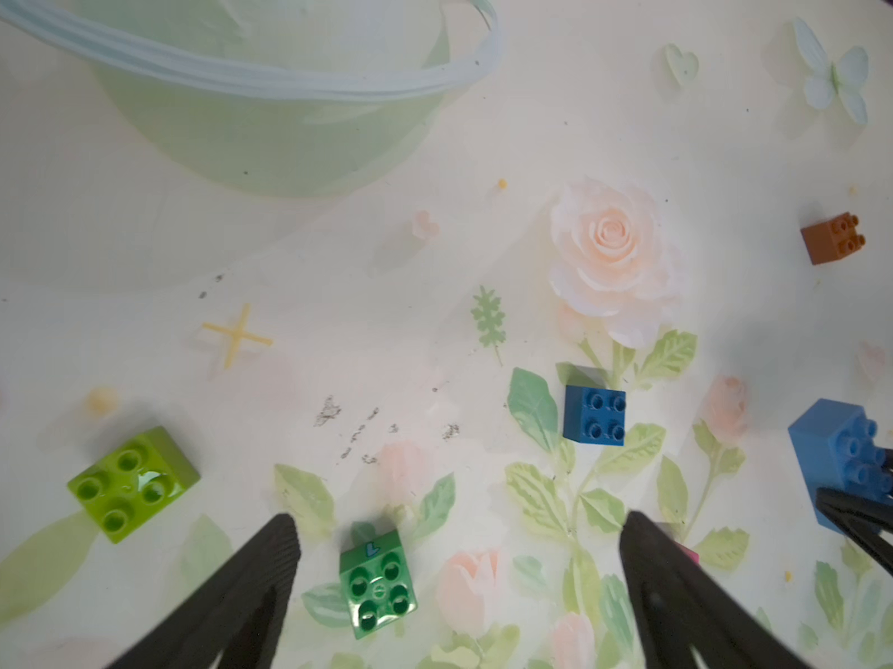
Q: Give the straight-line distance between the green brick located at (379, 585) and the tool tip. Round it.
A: 12cm.
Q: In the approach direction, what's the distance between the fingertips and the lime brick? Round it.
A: Around 5cm forward.
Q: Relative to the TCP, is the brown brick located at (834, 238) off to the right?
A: Yes
